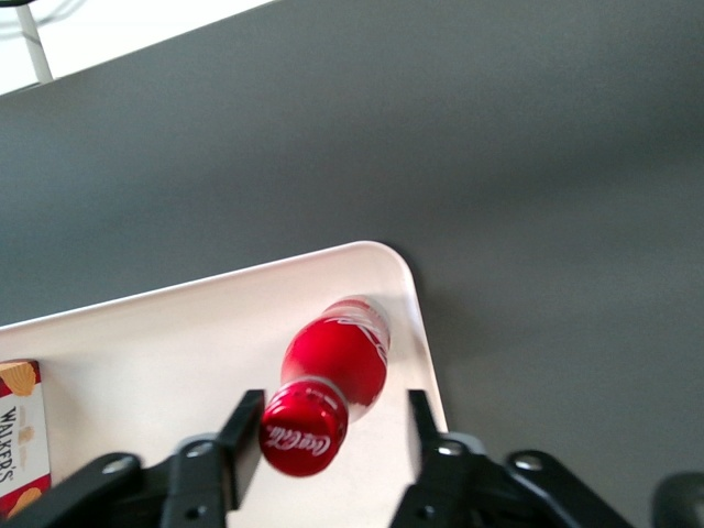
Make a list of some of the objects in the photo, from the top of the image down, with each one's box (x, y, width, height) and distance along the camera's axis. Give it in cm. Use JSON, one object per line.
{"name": "white plastic tray", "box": [0, 242, 446, 286], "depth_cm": 32.3}
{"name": "red Coca-Cola bottle", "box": [260, 296, 131, 180], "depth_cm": 16.3}
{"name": "Walkers cookie box", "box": [0, 360, 51, 160], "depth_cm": 30.8}

